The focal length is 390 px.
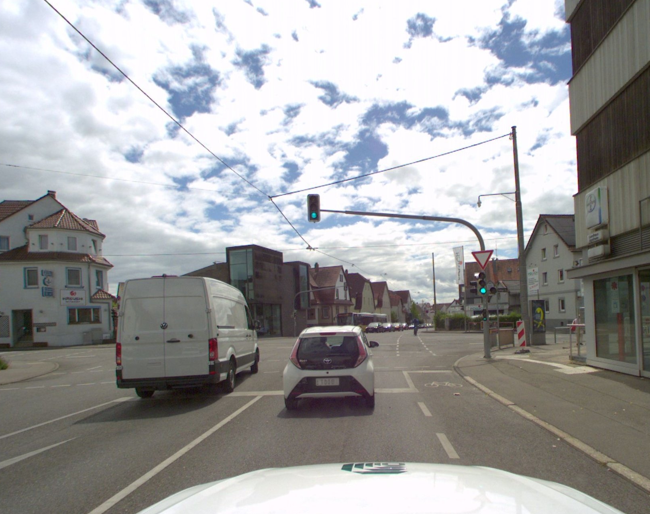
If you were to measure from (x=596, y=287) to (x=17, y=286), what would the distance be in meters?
42.4

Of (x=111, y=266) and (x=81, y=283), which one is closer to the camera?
(x=81, y=283)

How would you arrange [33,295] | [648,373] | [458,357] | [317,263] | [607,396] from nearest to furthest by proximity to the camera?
1. [607,396]
2. [648,373]
3. [458,357]
4. [33,295]
5. [317,263]

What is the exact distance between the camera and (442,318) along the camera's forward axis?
154 ft

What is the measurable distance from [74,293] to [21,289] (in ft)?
12.6

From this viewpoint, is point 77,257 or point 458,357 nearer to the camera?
point 458,357

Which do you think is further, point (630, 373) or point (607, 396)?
point (630, 373)

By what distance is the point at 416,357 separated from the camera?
1526 centimetres

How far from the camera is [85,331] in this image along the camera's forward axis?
3673 cm

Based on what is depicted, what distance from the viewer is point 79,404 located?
8609mm

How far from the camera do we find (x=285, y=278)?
4903cm

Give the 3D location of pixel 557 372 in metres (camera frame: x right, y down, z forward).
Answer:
(5.79, 2.79, 8.76)

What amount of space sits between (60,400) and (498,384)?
10157 mm

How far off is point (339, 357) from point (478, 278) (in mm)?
76479

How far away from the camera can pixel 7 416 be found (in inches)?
304

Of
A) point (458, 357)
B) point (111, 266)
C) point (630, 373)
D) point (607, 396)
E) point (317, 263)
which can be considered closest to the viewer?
point (607, 396)

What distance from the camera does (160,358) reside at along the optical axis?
7.63 metres

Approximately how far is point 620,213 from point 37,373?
67.0 ft

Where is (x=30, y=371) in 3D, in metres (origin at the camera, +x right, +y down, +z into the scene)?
(-12.17, 4.83, 17.28)

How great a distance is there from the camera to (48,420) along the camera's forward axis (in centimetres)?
708

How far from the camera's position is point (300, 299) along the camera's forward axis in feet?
168

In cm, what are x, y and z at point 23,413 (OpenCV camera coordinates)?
(-583, 307, 797)

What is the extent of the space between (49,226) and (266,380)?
1374 inches
